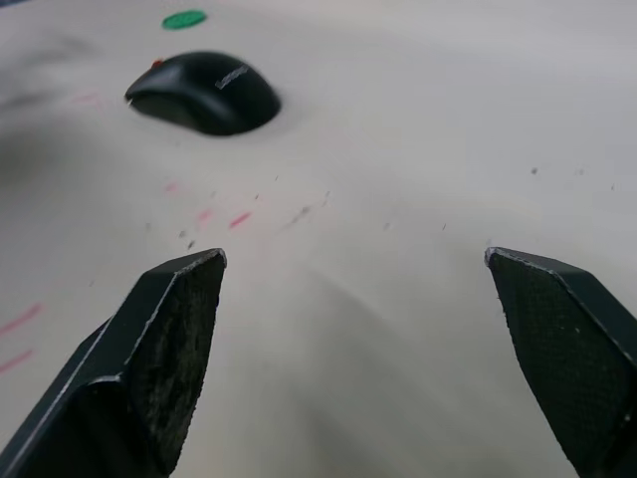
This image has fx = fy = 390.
Which has the lower depth value, the surface at 393,320 or the surface at 178,286? Reply in plain English.
Answer: It looks like the surface at 178,286 is nearer.
I'm trying to figure out if the surface at 216,229 or the surface at 161,343 is closer to the camera. Which? Reply in plain English.
Answer: Should be the surface at 161,343.
Between the surface at 345,307 and the surface at 195,104, which is further from where the shot was taken? Reply in plain English.
Answer: The surface at 195,104, by depth.
The surface at 160,422: less than 8 centimeters from camera? Write 1 for yes and 0 for no.
Answer: 1
Find the distance between the surface at 161,343 and the surface at 178,286. Reply in plain English.
Answer: I get 1.1 centimeters.
